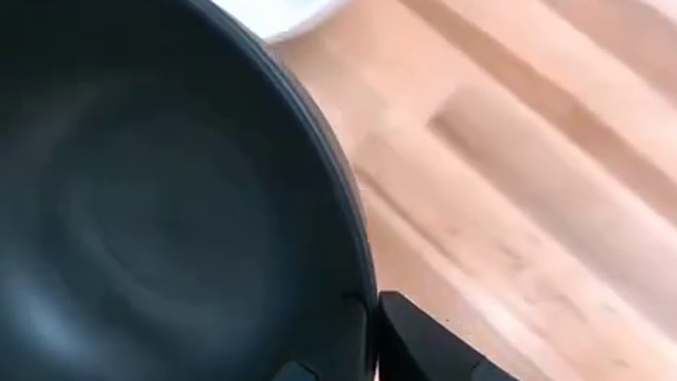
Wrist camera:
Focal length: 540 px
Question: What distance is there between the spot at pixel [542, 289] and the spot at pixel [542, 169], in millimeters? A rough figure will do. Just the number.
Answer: 66

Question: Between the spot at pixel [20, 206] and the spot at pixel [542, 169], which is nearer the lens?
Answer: spot at pixel [20, 206]

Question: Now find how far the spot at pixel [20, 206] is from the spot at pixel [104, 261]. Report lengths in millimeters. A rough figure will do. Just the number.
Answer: 28

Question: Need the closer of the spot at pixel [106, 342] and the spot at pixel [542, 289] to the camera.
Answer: spot at pixel [106, 342]

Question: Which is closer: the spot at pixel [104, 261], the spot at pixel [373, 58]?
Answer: spot at pixel [104, 261]

